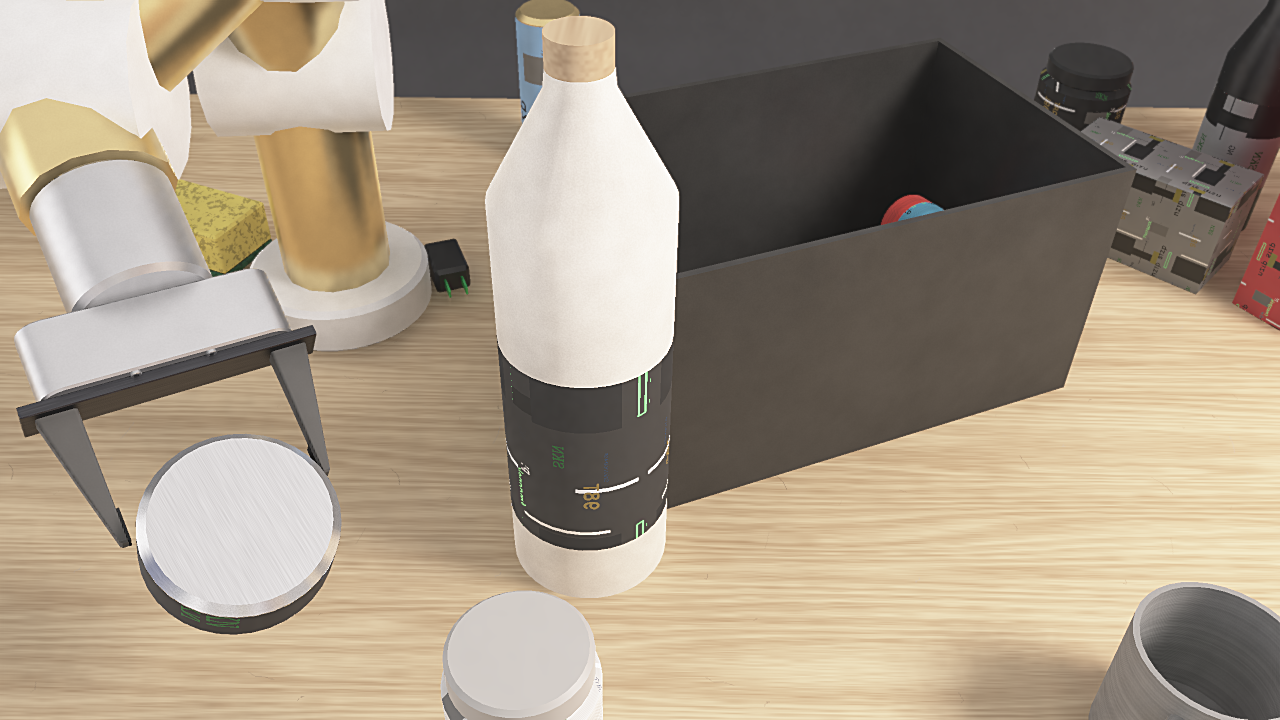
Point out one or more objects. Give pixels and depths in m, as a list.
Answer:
- box [1176, 206]: 0.830 m
- plug [447, 266]: 0.834 m

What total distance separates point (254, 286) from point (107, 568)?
211mm

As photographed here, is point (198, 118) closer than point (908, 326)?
No

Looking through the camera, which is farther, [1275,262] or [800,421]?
[1275,262]

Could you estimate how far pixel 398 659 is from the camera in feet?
1.938

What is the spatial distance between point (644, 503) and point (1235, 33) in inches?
39.78

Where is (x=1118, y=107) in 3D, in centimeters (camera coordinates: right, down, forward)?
(40.4, -21.3, 94.5)

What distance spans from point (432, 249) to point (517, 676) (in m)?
0.498

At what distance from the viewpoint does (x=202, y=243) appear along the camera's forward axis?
83.4 cm

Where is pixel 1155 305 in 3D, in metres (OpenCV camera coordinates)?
(0.387, -0.041, 0.841)

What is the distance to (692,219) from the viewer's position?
2.640ft

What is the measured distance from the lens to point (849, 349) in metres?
0.654

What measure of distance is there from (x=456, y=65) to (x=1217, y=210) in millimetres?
800

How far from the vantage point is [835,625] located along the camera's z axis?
61.1 cm

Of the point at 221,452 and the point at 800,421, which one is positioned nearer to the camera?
the point at 221,452

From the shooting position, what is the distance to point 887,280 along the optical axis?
2.070 feet

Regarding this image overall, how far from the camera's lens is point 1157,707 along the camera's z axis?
0.502m

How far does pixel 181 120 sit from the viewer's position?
2.009 feet
